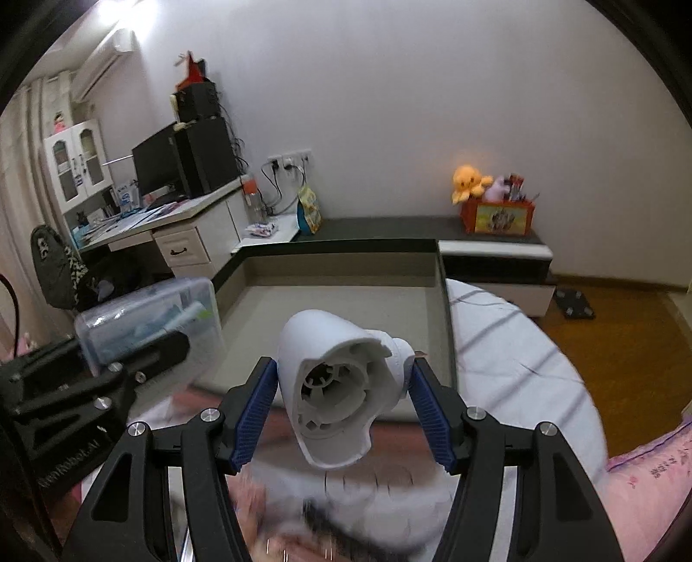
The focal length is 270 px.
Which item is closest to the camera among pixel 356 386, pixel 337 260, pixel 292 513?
pixel 356 386

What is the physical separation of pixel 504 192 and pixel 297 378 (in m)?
1.17

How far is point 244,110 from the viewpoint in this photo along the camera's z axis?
3.477ft

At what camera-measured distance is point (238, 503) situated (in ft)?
0.43

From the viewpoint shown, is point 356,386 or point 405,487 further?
point 405,487

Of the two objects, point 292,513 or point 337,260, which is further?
point 337,260

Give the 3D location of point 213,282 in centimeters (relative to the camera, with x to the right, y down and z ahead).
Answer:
(-16.1, -1.7, 30.9)

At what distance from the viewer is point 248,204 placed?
4.157ft

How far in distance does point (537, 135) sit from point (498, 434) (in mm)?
1411

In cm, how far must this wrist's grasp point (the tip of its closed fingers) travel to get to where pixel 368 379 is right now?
2.6

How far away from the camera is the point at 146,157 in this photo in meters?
1.14

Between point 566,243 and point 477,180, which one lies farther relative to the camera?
point 566,243

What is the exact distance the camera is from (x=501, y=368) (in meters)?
0.21

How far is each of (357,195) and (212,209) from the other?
69.7cm

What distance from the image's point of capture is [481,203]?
0.94m

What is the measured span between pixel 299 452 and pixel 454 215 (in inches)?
50.92

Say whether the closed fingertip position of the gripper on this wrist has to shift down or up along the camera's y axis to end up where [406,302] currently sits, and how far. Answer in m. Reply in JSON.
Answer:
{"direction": "up", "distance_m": 0.029}

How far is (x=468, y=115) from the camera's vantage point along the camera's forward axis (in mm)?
882

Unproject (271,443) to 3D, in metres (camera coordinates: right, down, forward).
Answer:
(-0.056, 0.121, 0.190)

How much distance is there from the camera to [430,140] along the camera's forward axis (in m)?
1.00

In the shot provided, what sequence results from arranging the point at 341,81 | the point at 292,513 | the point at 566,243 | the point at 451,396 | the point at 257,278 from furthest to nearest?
the point at 566,243 > the point at 341,81 > the point at 257,278 > the point at 292,513 > the point at 451,396

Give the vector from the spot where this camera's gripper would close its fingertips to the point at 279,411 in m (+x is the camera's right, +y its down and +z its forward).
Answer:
(-0.041, 0.039, 0.031)

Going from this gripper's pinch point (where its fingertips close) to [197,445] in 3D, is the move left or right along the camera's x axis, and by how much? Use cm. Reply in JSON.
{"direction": "left", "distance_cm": 4.0}

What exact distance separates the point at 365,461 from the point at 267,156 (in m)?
1.40

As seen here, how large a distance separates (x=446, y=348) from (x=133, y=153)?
1.94 m

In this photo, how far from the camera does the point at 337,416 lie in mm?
102

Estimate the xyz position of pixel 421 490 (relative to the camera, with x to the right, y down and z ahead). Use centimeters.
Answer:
(5.6, 13.5, 14.2)
